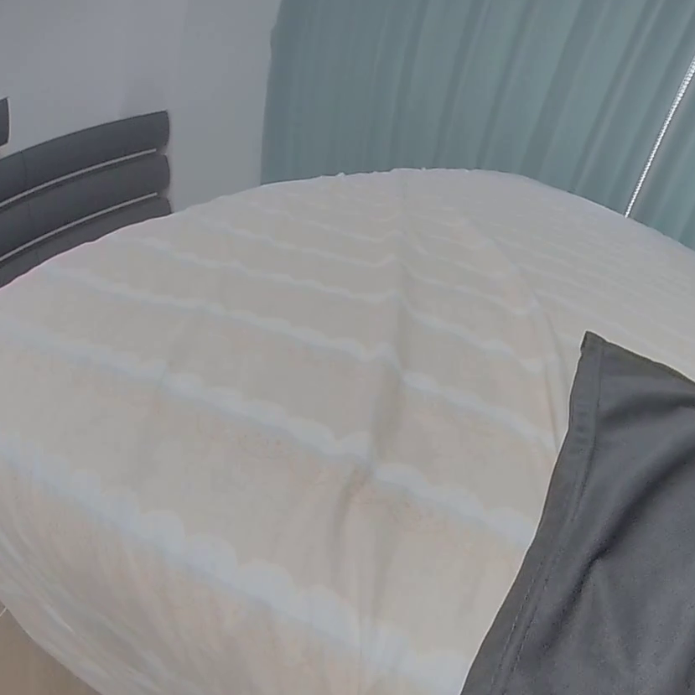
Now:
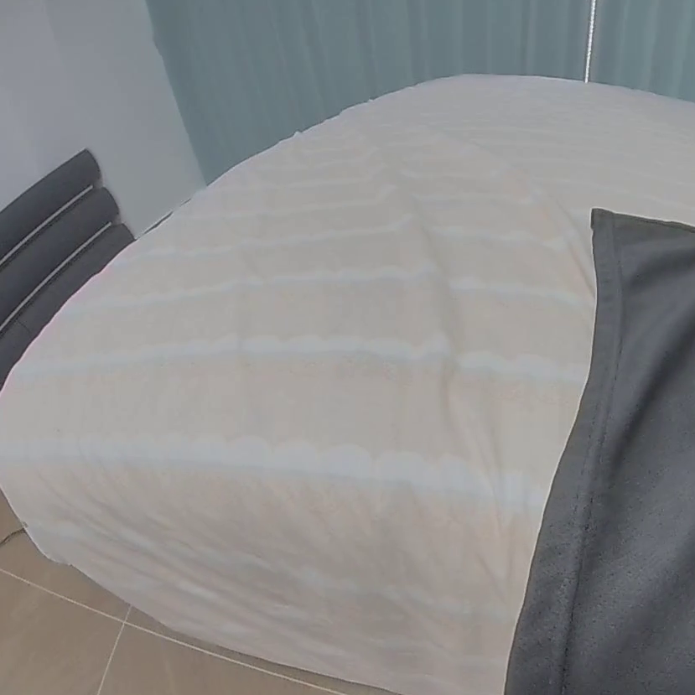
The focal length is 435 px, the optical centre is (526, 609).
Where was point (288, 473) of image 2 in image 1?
[148, 547]
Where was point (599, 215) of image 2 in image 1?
[591, 339]
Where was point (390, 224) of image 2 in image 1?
[374, 294]
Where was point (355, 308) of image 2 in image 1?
[293, 375]
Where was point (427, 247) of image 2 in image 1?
[397, 330]
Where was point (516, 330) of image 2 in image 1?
[453, 450]
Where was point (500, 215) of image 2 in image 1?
[488, 318]
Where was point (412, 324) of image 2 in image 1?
[344, 412]
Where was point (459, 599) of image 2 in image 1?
out of view
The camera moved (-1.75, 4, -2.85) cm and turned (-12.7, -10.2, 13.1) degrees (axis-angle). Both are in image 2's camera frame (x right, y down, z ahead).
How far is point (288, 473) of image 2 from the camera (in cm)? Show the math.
In image 1: (148, 547)
Lens distortion: too large to triangulate
Depth ≈ 19.2 cm
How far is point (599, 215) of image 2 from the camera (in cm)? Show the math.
In image 1: (591, 339)
Lens distortion: too large to triangulate
Depth ≈ 27.5 cm
